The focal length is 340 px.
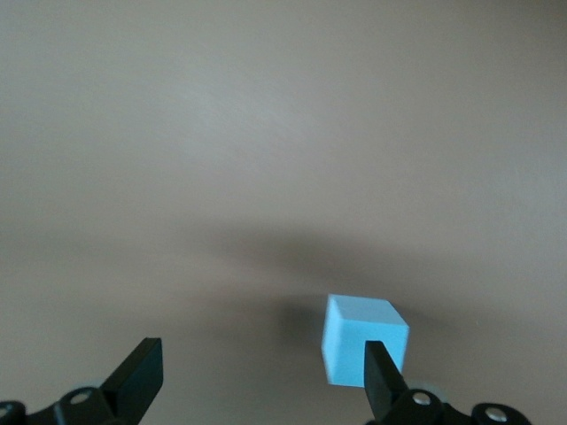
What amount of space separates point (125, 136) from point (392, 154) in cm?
25.4

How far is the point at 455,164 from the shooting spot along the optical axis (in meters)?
0.33

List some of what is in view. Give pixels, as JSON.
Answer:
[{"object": "blue cube", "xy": [363, 337]}]

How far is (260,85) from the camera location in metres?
0.32

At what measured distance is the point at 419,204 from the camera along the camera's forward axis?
1.093ft

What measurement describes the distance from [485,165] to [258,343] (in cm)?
28.6

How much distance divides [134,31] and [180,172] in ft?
0.44

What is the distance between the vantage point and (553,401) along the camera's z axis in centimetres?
36.1

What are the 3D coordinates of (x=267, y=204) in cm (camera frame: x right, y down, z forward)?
(-1.8, -1.1, 33.4)

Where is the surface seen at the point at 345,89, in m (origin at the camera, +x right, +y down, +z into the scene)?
(0.055, -0.118, 0.318)

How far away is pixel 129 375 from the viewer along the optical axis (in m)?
0.12

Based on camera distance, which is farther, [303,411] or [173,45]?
[303,411]

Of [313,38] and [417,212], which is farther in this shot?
[417,212]

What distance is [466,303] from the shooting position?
0.35 m

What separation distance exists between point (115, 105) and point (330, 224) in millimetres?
233

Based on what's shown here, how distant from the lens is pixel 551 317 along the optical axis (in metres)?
0.35

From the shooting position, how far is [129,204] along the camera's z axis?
33.3 centimetres
